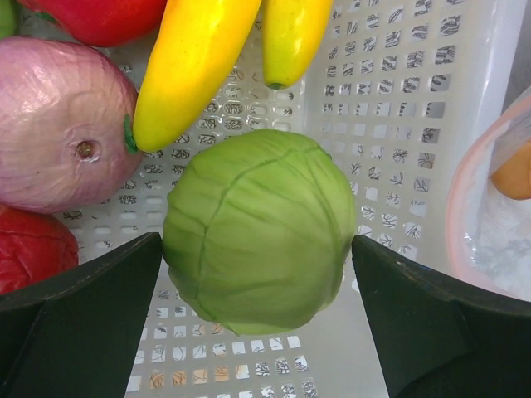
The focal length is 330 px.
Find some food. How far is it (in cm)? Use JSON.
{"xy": [259, 223], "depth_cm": 12.1}
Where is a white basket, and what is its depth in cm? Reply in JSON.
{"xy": [404, 84], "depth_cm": 13.5}
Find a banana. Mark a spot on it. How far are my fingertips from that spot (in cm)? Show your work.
Where the fingertips would meet: pixel (256, 241), depth ≈ 14.9 cm
Banana: pixel (203, 33), depth ≈ 12.0 cm
Ahead = object depth − fingertip depth = 12.0 − 14.9 = -2.9 cm
Right of the fingertips ≈ -1.9 cm
Down from the fingertips ≈ -8.0 cm
Straight-line distance = √(ahead² + right² + down²) = √((-2.9)² + (-1.9)² + (-8.0)²) = 8.7 cm
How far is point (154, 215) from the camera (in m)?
0.203
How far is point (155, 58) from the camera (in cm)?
12.5
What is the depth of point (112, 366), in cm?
10.2
